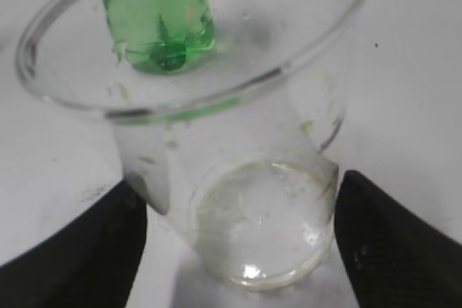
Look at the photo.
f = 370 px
the green soda bottle distance along gripper axis - 4 inches
required lateral move for the green soda bottle - left
